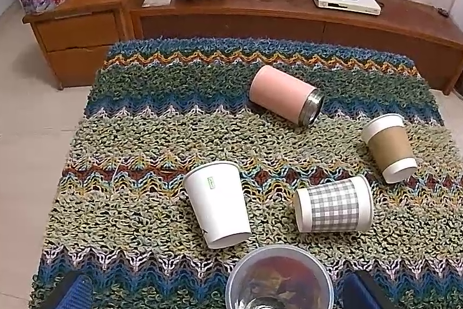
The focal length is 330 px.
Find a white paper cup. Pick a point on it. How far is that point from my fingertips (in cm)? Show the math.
Where the fingertips would meet: at (214, 268), depth ≈ 13.1 cm
White paper cup: at (214, 189), depth ≈ 36.2 cm
Forward = object depth − fingertip depth = 36.2 − 13.1 = 23.1 cm
Right of the fingertips ≈ 0.0 cm
Down from the fingertips ≈ -2.8 cm
Straight-line distance = √(forward² + right² + down²) = √(23.1² + 0.0² + (-2.8)²) = 23.3 cm
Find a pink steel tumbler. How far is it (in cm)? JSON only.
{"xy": [276, 91], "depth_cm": 46.3}
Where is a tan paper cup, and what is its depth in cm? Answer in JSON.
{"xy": [385, 137], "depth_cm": 40.7}
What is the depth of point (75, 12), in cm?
115.3
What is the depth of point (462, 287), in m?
0.34
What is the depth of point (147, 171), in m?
0.45
